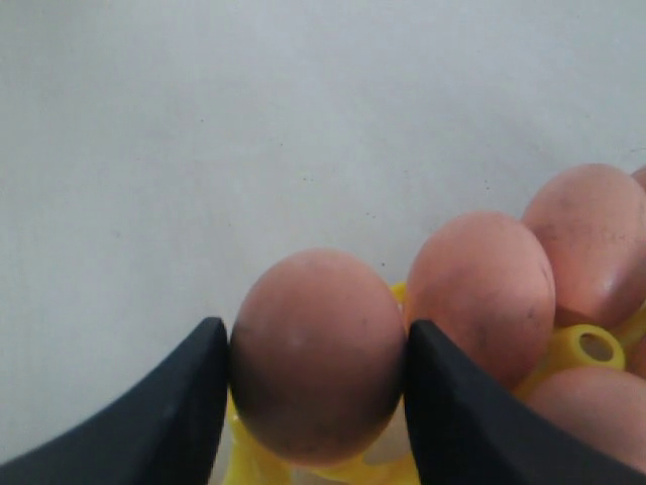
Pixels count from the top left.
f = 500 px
distance camera to the brown egg at (319, 332) (inches) = 3.9
the brown egg at (319, 332) vertical alignment error from the gripper's centerline, hand camera (inches; count up as positive) = +0.6
